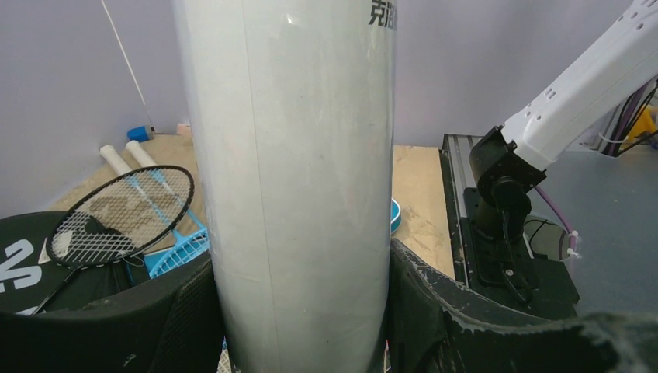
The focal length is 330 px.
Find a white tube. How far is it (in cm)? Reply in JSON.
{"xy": [289, 60], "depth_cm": 6.7}
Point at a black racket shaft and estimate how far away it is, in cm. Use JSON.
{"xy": [74, 272], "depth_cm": 42.9}
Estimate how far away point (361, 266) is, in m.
0.090
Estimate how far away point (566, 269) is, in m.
0.426
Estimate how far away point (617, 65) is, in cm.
30.8
